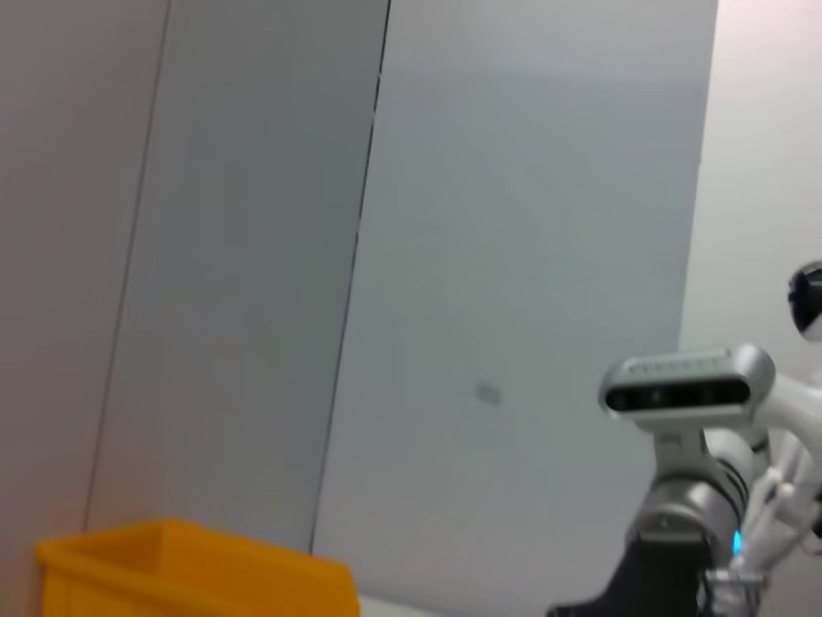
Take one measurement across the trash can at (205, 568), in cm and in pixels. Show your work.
Real size ≈ 22.3 cm
Edges: (40, 568), (347, 568)
Size in the image = 347 - 40 = 307 px
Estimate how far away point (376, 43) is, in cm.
99.6
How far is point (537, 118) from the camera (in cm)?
94.8
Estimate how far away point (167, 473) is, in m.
0.700
